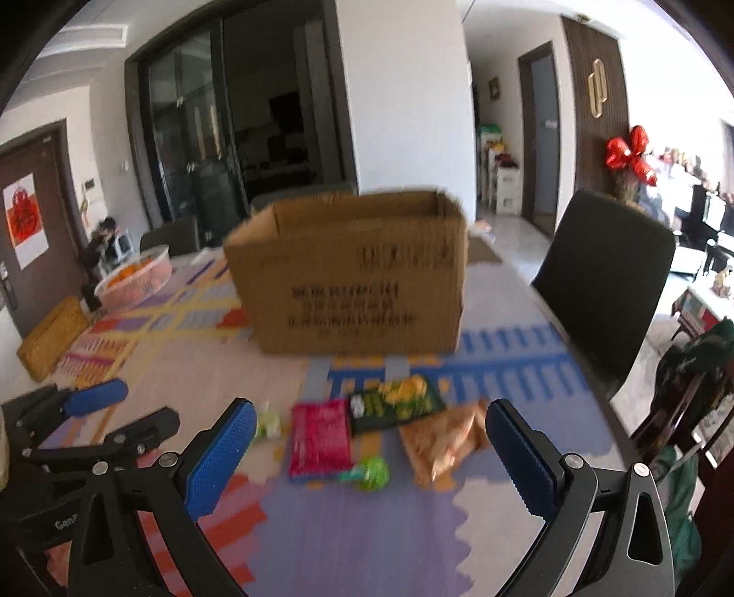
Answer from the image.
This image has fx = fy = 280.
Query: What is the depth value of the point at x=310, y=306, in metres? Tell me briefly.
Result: Looks like 0.270 m.
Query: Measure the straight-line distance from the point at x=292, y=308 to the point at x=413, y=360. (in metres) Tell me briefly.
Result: Close to 0.136 m.
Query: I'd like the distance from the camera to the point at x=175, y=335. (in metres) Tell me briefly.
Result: Estimated at 0.388 m.
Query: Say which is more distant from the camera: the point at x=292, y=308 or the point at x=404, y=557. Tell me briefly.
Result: The point at x=292, y=308.
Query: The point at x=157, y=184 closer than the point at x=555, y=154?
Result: Yes.
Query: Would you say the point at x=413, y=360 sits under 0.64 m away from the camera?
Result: Yes.
